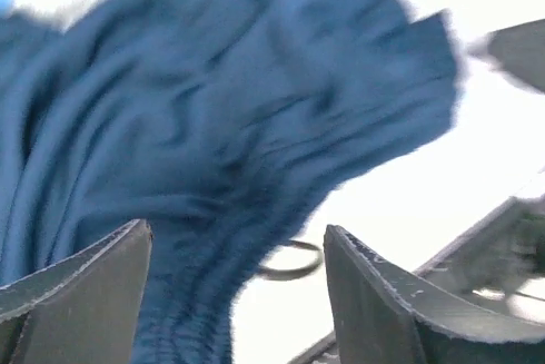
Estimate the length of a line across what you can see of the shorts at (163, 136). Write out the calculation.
True size ≈ 21.7 cm
Endpoints: (17, 12), (287, 240)
Size in the image = sqrt((287 - 17)^2 + (240 - 12)^2) = 353 px
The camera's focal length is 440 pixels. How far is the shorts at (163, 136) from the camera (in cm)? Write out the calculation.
Depth = focal length * true size / size in the image = 440 * 21.7 / 353 = 27.0 cm
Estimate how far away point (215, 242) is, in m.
0.26
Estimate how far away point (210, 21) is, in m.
0.29
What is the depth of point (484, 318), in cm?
7.3
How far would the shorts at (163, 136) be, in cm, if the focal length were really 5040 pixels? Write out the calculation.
Depth = focal length * true size / size in the image = 5040 * 21.7 / 353 = 309.8 cm
